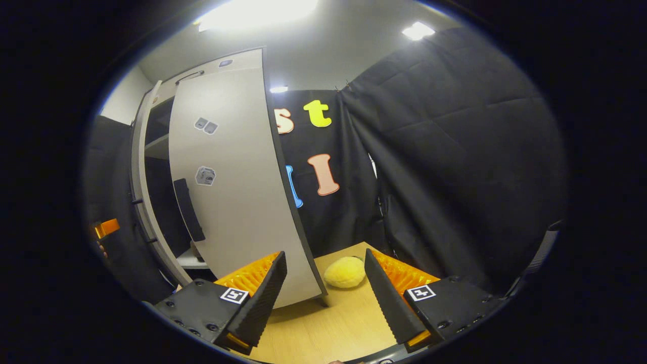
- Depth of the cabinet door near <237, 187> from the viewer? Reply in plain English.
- 298 millimetres from the camera.
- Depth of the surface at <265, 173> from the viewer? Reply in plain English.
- 325 millimetres from the camera.
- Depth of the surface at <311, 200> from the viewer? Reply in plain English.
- 1084 millimetres from the camera.
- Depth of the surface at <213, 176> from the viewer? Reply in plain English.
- 272 millimetres from the camera.
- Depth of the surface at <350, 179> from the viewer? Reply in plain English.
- 1225 millimetres from the camera.
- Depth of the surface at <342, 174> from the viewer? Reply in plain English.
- 1214 millimetres from the camera.
